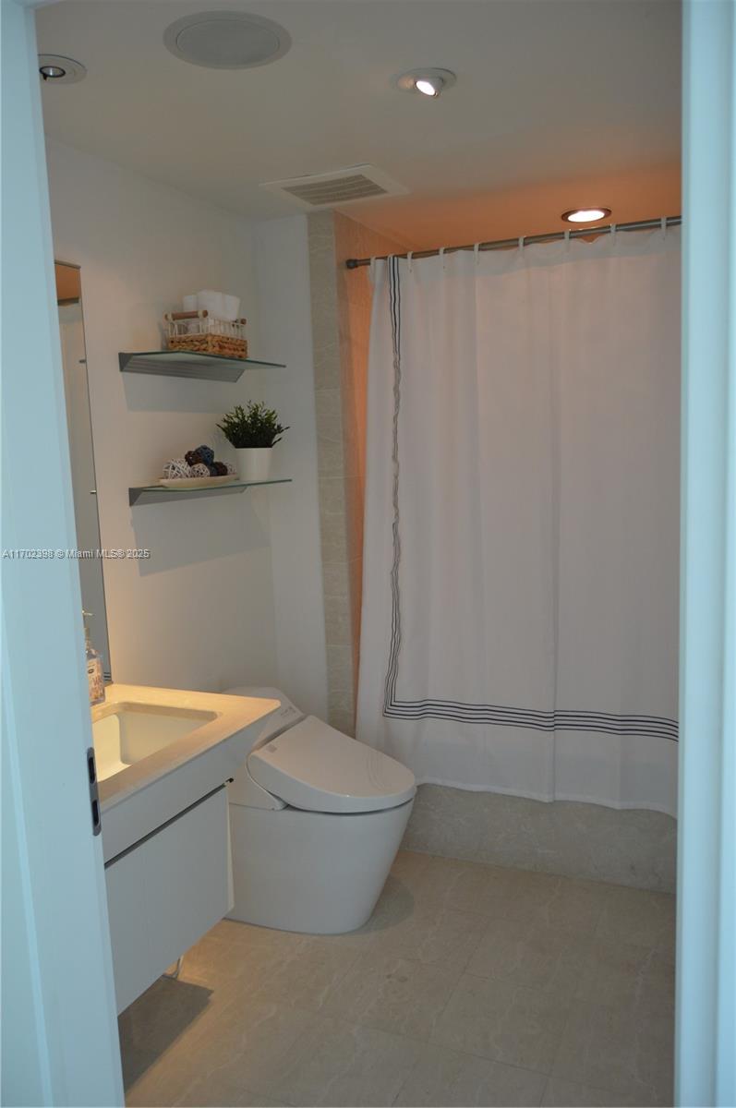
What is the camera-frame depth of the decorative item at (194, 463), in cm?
256.1
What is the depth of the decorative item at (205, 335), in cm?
255.0
